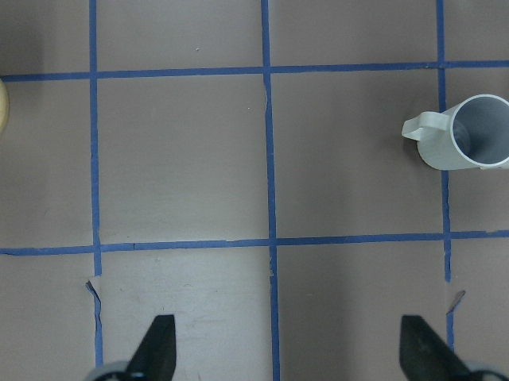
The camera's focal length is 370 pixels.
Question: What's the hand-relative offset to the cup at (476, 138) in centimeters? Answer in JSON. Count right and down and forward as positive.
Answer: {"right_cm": 28, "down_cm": -9, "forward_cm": 34}

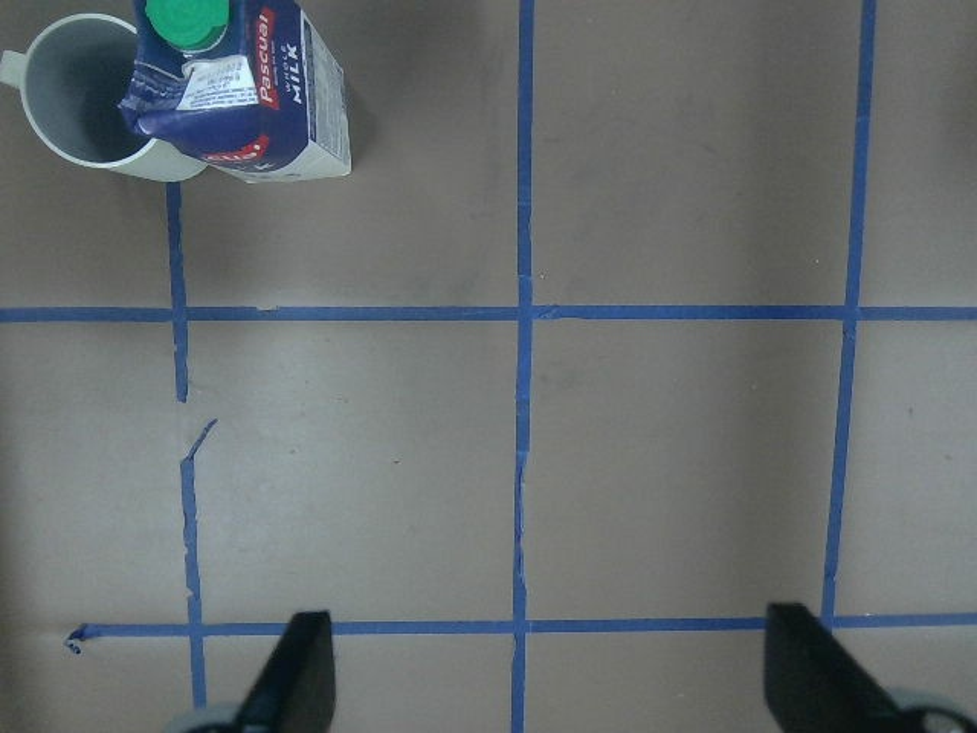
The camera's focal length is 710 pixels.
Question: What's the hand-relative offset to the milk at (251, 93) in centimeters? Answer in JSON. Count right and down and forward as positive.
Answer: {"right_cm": -11, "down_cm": -16, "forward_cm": 16}

